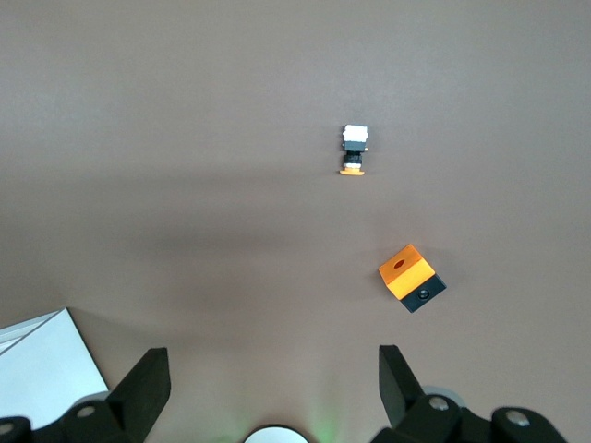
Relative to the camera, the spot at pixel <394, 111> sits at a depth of 56.1 cm.
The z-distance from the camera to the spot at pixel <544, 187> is 58.0 cm.
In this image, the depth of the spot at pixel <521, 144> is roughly 56.5 cm.
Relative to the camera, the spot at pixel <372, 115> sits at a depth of 56.4 cm.
